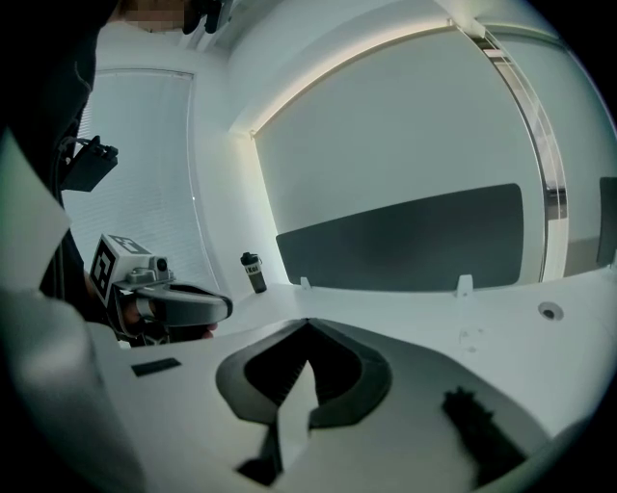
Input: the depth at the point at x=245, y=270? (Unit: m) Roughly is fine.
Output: 0.76 meters
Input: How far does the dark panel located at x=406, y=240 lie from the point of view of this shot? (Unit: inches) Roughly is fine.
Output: 13 inches
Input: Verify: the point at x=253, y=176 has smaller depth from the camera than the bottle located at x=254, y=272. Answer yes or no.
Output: No
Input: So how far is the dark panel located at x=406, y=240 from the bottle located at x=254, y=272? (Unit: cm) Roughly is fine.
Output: 65 centimeters
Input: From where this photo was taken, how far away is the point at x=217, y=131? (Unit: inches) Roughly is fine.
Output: 26 inches
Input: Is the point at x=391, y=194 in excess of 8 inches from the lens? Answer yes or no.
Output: Yes
